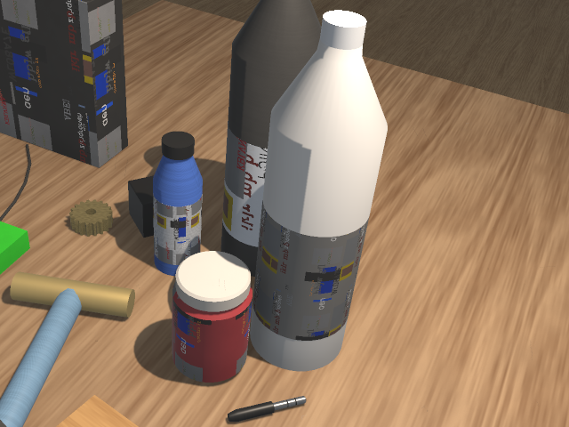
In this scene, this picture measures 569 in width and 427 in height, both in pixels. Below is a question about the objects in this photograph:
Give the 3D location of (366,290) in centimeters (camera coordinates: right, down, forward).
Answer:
(8.5, 7.9, 72.5)

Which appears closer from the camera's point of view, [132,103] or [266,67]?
[266,67]

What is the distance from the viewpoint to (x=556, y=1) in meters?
3.472

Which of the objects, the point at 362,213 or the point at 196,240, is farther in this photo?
the point at 196,240

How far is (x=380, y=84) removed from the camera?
3.653ft

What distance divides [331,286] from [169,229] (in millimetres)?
188

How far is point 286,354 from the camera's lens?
62.0cm

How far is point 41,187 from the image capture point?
0.812m

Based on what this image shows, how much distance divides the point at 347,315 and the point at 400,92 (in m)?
0.561

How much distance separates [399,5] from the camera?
3209 millimetres

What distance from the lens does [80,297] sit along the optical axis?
648 millimetres

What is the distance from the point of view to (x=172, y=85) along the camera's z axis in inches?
41.00

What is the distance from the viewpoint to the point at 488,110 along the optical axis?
1076 mm

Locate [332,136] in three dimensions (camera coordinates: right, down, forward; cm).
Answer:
(3.3, -5.4, 49.1)

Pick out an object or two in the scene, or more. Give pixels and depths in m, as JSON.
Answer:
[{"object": "jar", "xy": [211, 316], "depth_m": 0.559}, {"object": "bottle", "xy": [176, 203], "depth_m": 0.660}]

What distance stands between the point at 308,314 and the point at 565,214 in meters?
0.440

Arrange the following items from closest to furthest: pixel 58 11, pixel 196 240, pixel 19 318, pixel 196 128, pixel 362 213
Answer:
pixel 362 213 < pixel 19 318 < pixel 196 240 < pixel 58 11 < pixel 196 128

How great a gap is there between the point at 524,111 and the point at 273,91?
618mm
